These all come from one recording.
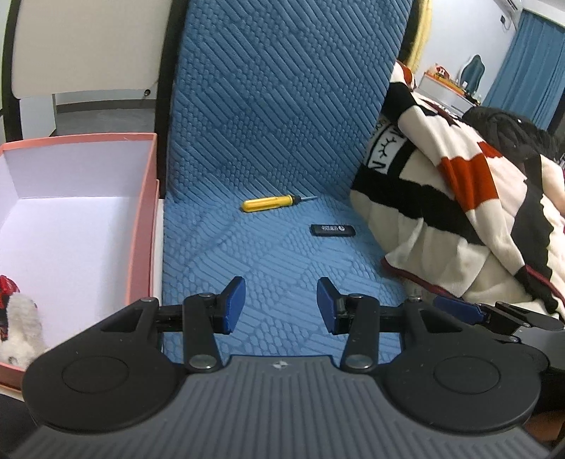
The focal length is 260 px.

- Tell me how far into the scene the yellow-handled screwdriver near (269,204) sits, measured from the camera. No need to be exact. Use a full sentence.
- The yellow-handled screwdriver near (269,204) appears at a camera distance of 47 centimeters.
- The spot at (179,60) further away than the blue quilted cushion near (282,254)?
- No
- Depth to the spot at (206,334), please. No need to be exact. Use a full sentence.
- In camera coordinates, the spot at (206,334) has a depth of 7 centimeters.
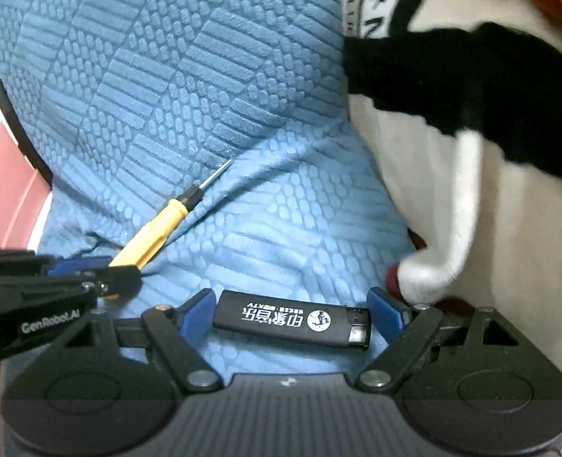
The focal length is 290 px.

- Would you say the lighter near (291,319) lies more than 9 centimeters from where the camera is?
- Yes
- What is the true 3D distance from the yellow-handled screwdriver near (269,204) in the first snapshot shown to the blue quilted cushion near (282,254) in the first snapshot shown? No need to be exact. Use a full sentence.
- From the yellow-handled screwdriver near (269,204) in the first snapshot shown to the blue quilted cushion near (282,254) in the first snapshot shown it is 11 centimeters.
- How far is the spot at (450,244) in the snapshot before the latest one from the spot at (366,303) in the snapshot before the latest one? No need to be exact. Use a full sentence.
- The real-world distance between the spot at (450,244) in the snapshot before the latest one and the spot at (366,303) in the snapshot before the latest one is approximately 32 centimeters.
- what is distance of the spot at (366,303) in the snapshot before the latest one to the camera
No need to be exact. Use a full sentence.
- The z-distance from the camera to the spot at (366,303) in the snapshot before the latest one is 10 centimeters.
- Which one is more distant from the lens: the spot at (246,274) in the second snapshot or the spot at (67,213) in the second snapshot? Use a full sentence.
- Checking the spot at (246,274) in the second snapshot against the spot at (67,213) in the second snapshot, the farther from the camera turns out to be the spot at (67,213) in the second snapshot.
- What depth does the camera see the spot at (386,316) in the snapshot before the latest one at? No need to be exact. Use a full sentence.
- The range from the camera to the spot at (386,316) in the snapshot before the latest one is 9 centimeters.
